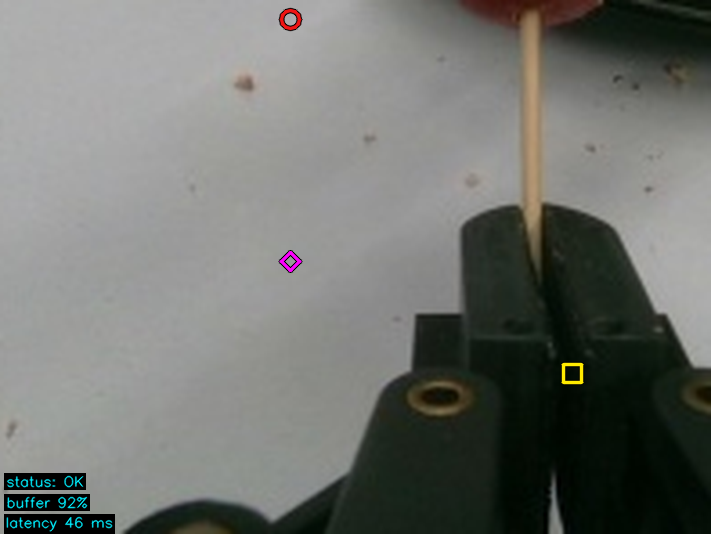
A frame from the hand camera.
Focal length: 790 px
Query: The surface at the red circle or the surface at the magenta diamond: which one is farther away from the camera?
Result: The surface at the red circle is further away.
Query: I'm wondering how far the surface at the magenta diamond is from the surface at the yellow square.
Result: Around 3.2 inches.
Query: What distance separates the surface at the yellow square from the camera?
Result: About 3.1 inches.
